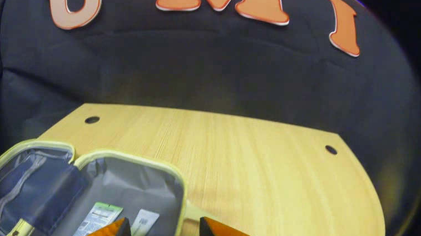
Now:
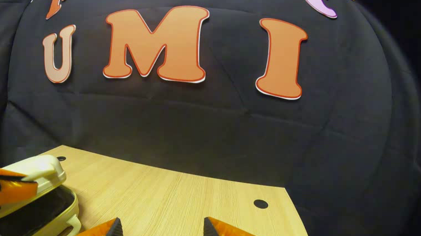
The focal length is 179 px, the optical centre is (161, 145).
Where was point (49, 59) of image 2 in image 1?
[60, 6]
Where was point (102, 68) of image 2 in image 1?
[154, 0]
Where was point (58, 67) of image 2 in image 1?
[77, 10]
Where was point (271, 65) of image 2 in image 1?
[338, 25]
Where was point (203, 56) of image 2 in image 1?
[284, 3]
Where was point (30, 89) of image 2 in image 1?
[34, 46]
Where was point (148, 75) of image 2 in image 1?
[223, 10]
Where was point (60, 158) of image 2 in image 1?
[91, 119]
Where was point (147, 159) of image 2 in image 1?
[214, 107]
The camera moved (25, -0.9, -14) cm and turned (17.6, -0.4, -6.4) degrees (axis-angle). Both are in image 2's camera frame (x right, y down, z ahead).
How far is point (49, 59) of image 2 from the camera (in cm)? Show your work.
In image 1: (60, 6)
Lens distortion: too large to triangulate
Estimated depth ≈ 66.0 cm
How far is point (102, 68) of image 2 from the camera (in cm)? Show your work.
In image 1: (154, 0)
Lens distortion: too large to triangulate
Estimated depth ≈ 60.1 cm
